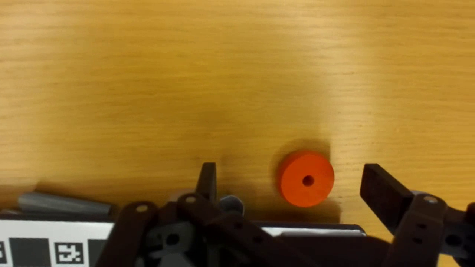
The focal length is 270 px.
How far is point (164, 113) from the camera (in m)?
0.16
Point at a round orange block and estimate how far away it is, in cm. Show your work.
Position in the image: (305, 173)
Edges: (278, 178), (334, 178)
Apparent size = 334 - 278 = 56 px
Real size ≈ 3.6 cm
Distance = focal length × real size / apparent size = 270 × 3.6 / 56 = 17.4 cm
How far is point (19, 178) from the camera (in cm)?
16.0
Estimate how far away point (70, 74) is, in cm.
15.0
